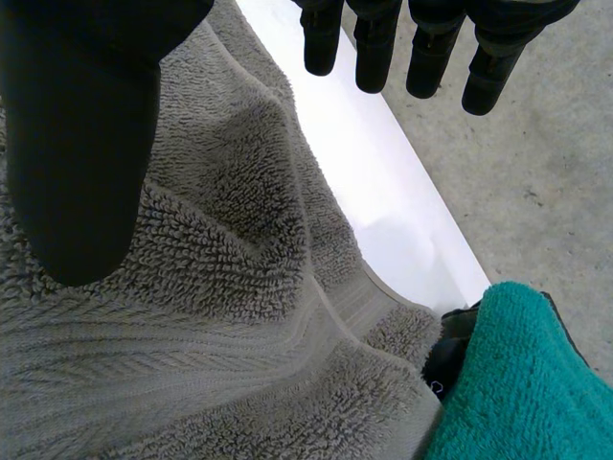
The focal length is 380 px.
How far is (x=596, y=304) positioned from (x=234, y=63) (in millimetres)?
559

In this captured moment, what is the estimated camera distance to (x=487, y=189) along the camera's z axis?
55.3cm

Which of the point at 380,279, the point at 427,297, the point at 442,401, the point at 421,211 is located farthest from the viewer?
the point at 421,211

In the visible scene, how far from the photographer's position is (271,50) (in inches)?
12.96

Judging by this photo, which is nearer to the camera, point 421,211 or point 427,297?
point 427,297

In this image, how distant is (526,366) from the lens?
0.586 feet

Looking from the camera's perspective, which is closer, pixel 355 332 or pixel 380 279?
pixel 355 332

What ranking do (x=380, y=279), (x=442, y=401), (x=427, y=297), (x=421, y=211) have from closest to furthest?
1. (x=442, y=401)
2. (x=380, y=279)
3. (x=427, y=297)
4. (x=421, y=211)

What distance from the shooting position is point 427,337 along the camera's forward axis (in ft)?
0.746

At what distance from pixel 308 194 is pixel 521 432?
0.169 meters

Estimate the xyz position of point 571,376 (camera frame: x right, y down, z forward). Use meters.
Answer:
(0.146, 0.081, 0.204)

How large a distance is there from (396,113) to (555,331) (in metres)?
0.438

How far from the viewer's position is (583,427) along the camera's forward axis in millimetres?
174

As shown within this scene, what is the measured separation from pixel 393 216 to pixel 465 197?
0.256m

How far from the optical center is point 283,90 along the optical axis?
0.914 ft

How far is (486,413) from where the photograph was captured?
158 millimetres

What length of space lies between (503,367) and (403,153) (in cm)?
39.2

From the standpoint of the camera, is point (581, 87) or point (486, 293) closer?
point (486, 293)

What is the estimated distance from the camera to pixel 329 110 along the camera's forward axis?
0.374 m

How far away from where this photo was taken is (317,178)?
0.879ft

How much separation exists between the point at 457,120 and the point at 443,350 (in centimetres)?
43.1

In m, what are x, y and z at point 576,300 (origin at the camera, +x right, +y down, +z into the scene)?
(0.380, 0.102, 0.520)

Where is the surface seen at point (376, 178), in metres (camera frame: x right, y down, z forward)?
(0.075, -0.049, 0.386)
